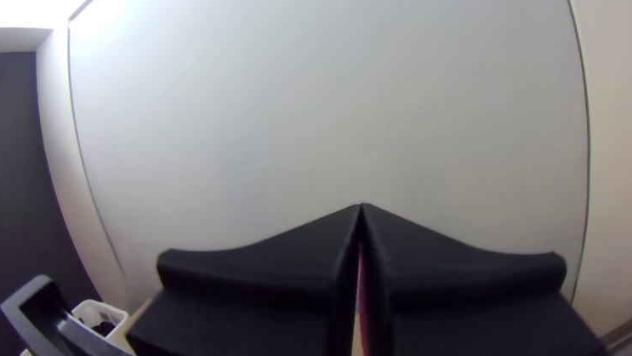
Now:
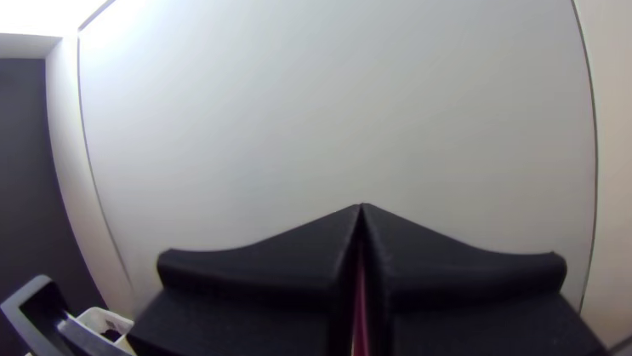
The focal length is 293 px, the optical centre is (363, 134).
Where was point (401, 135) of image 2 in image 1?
[392, 130]
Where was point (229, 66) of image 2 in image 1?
[222, 62]
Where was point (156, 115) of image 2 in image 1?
[150, 110]
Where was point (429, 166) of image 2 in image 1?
[420, 161]
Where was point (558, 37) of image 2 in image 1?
[550, 33]
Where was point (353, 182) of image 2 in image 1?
[345, 177]
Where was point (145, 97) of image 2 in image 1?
[138, 92]
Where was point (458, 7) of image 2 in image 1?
[450, 3]
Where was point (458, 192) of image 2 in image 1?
[450, 187]
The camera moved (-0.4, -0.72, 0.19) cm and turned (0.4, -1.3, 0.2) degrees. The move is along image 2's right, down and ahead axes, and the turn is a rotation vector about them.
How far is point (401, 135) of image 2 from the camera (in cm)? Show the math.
Same point in image 1: (392, 130)
Lens distortion: small
With the camera's turn undone = (392, 130) rotated by (-0.4, 1.3, -0.2) degrees = (399, 132)
Shift in y = 132 - 135 = -3 px, too small to triangulate
Estimated depth: about 69.4 cm
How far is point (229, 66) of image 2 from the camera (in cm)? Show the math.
Same point in image 1: (222, 62)
Lens distortion: too large to triangulate
Estimated depth: about 72.0 cm
